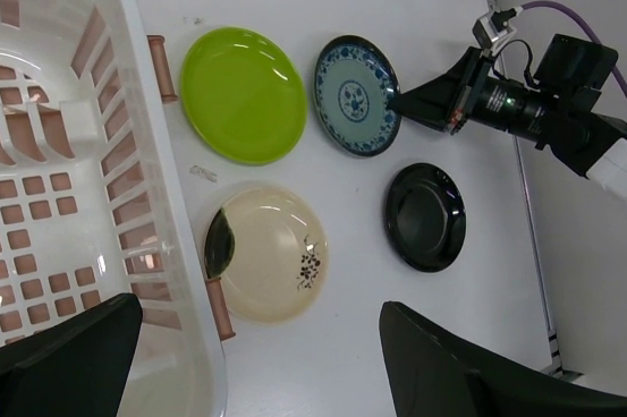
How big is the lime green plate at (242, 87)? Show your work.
True size ~ 14.8 cm
Edges: (193, 46), (292, 145)
Size in pixels = sqrt((292 - 193)**2 + (145 - 46)**2) = 140 px
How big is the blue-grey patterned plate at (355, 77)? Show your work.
True size ~ 15.3 cm
Edges: (354, 36), (358, 155)
Size in pixels = sqrt((358 - 354)**2 + (155 - 36)**2) = 119 px
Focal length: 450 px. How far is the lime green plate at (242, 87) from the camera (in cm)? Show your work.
Depth = focal length * true size / size in pixels = 450 * 14.8 / 140 = 47.6 cm
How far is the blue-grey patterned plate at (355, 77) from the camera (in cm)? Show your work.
Depth = focal length * true size / size in pixels = 450 * 15.3 / 119 = 57.9 cm
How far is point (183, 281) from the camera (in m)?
0.292
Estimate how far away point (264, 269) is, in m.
0.496
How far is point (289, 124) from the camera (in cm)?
51.6
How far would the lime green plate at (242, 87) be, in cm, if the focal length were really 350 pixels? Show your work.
Depth = focal length * true size / size in pixels = 350 * 14.8 / 140 = 37.0 cm
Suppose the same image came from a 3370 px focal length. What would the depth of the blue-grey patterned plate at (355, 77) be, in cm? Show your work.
Depth = focal length * true size / size in pixels = 3370 * 15.3 / 119 = 433.3 cm
